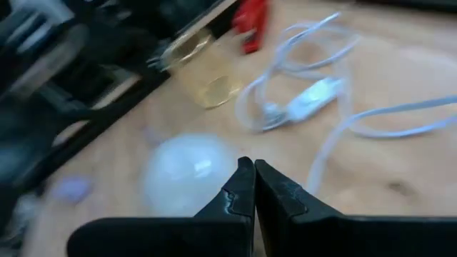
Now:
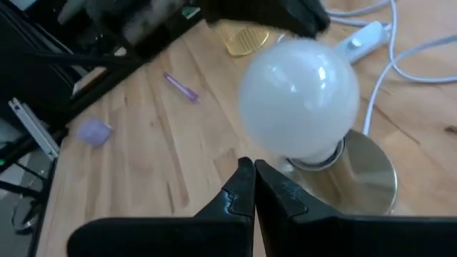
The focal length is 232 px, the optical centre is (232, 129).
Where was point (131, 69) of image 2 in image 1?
[113, 119]
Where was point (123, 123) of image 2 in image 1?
[102, 176]
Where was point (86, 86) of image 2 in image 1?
[70, 136]
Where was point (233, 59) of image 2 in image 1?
[205, 111]
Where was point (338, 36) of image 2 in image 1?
[297, 89]
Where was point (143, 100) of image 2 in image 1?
[123, 151]
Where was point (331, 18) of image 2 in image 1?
[291, 71]
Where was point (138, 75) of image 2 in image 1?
[120, 125]
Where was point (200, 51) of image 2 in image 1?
[177, 102]
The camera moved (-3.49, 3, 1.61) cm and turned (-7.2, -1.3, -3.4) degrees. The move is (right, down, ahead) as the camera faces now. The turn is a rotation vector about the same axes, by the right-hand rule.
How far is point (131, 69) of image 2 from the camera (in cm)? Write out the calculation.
In image 1: (113, 119)
Lens distortion: small
Without the rotation = (113, 119) rotated by (7.2, 1.3, 3.4) degrees = (119, 83)
Shift in y = 83 − 69 = 14 px
Pixels from centre = 83 − 129 = -46 px
Depth = (focal length × move down − pixels from centre × move ahead) ÷ shift = (232 × 3 − (-46) × 1.61) ÷ 14 = (696 − (-74.06)) ÷ 14 = 770.06 ÷ 14 = 55.0 cm
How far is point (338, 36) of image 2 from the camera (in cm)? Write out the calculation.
In image 1: (297, 89)
Lens distortion: small
Without the rotation = (297, 89) rotated by (7.2, 1.3, 3.4) degrees = (308, 62)
Shift in x = 308 − 338 = -30 px
Pixels from centre = 308 − 232 = 76 px
Depth = (focal length × move right − pixels from centre × move ahead) ÷ shift = (232 × (-3.49) − 76 × 1.61) ÷ (-30) = (-809.68 − 122.36) ÷ (-30) = -932.04 ÷ (-30) = 31.1 cm
